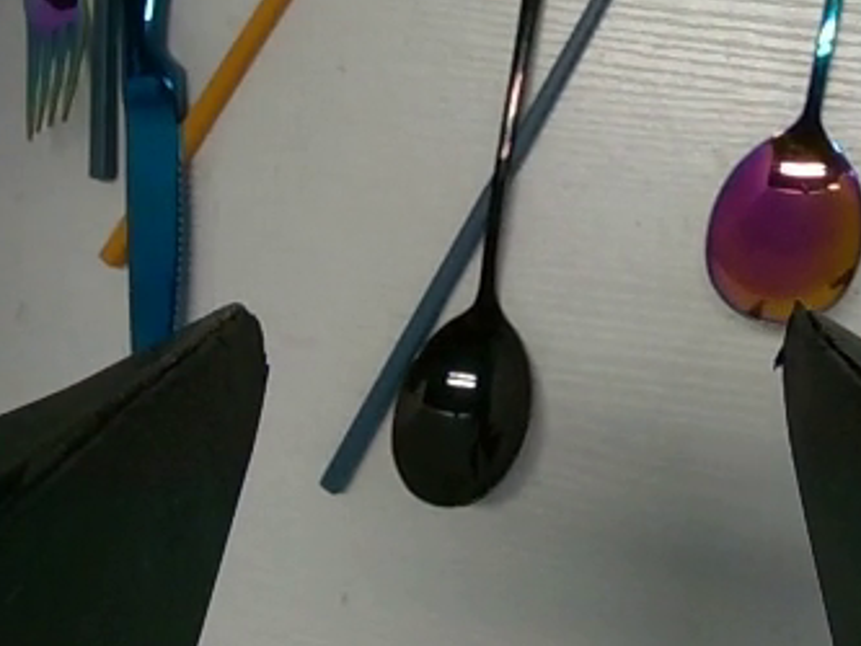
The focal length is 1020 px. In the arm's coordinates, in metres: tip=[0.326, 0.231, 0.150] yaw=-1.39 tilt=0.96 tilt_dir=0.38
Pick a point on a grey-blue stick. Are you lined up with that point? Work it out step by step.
Grey-blue stick: at (464, 246)
Where the gripper would land if lowered vertically: (672, 305)
Offset right in the image ~ -0.060 m
Offset up in the image ~ 0.016 m
Image right, in the arm's axes = (cos(yaw), sin(yaw)) = (cos(-1.39), sin(-1.39)) = (0.180, -0.984)
Image up, in the arm's axes = (-sin(yaw), cos(yaw)) = (0.984, 0.180)
Move = offset right * image right + offset up * image up = -0.060 * (0.180, -0.984) + 0.016 * (0.984, 0.180) = (0.005, 0.062) m
Goal = tip + move = (0.326, 0.231) + (0.005, 0.062) = (0.331, 0.293) m
Length of the move = sqrt(0.005**2 + 0.062**2) = 0.062 m
Lined up (within 0.02 m)? 0.062 >= 0.02, so no
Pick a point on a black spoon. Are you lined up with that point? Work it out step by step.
Black spoon: at (469, 388)
Where the gripper would land if lowered vertically: (672, 305)
Offset right in the image ~ -0.052 m
Offset up in the image ~ -0.023 m
Image right, in the arm's axes = (cos(yaw), sin(yaw)) = (cos(-1.39), sin(-1.39)) = (0.180, -0.984)
Image up, in the arm's axes = (-sin(yaw), cos(yaw)) = (0.984, 0.180)
Move = offset right * image right + offset up * image up = -0.052 * (0.180, -0.984) + (-0.023) * (0.984, 0.180) = (-0.032, 0.047) m
Goal = tip + move = (0.326, 0.231) + (-0.032, 0.047) = (0.294, 0.278) m
Length of the move = sqrt((-0.032)**2 + 0.047**2) = 0.057 m
Lined up (within 0.02 m)? 0.057 >= 0.02, so no
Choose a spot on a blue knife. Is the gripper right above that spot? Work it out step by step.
Blue knife: at (153, 78)
Where the gripper would land if lowered vertically: (672, 305)
Offset right in the image ~ -0.162 m
Offset up in the image ~ 0.067 m
Image right, in the arm's axes = (cos(yaw), sin(yaw)) = (cos(-1.39), sin(-1.39)) = (0.180, -0.984)
Image up, in the arm's axes = (-sin(yaw), cos(yaw)) = (0.984, 0.180)
Move = offset right * image right + offset up * image up = -0.162 * (0.180, -0.984) + 0.067 * (0.984, 0.180) = (0.037, 0.171) m
Goal = tip + move = (0.326, 0.231) + (0.037, 0.171) = (0.363, 0.402) m
Length of the move = sqrt(0.037**2 + 0.171**2) = 0.175 m
Lined up (within 0.02 m)? 0.175 >= 0.02, so no
